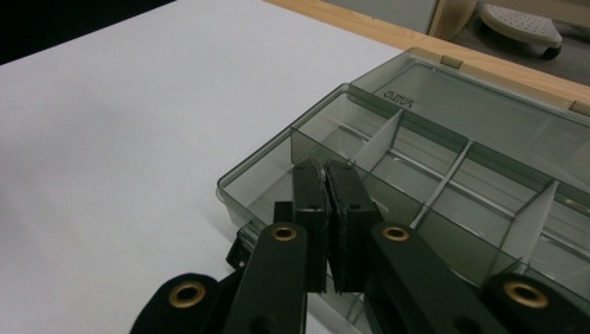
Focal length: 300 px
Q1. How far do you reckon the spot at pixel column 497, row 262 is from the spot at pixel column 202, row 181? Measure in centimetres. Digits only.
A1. 18.7

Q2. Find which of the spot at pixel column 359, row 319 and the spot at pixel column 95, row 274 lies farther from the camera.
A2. spot at pixel column 95, row 274

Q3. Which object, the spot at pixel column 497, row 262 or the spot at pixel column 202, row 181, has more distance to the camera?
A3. spot at pixel column 202, row 181

